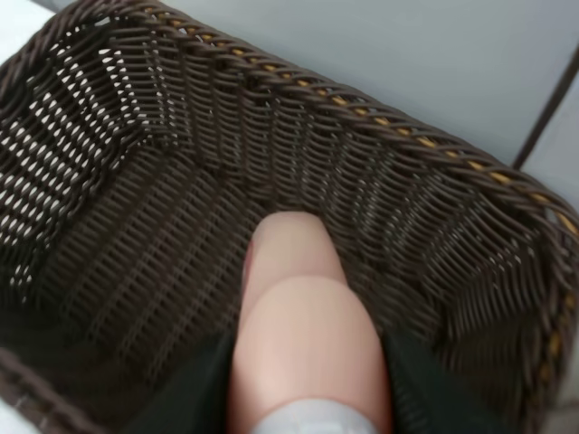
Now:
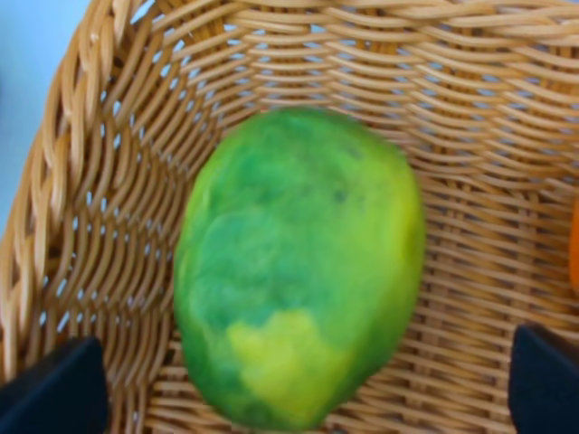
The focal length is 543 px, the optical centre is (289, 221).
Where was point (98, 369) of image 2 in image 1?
on the gripper
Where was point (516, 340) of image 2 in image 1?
on the gripper
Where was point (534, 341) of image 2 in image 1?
on the gripper
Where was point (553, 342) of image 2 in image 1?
on the gripper
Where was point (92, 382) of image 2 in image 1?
on the gripper
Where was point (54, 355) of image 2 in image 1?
on the gripper
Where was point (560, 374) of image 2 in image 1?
on the gripper
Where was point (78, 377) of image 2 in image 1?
on the gripper
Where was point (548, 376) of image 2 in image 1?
on the gripper
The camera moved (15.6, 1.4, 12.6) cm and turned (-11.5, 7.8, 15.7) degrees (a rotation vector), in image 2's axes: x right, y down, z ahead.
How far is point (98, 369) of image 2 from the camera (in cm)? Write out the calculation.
Same point in image 1: it moves with the camera, so can't triangulate
Depth by eye ≈ 11.6 cm
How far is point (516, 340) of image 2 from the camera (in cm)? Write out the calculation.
Same point in image 1: it moves with the camera, so can't triangulate
Depth by eye ≈ 11.6 cm
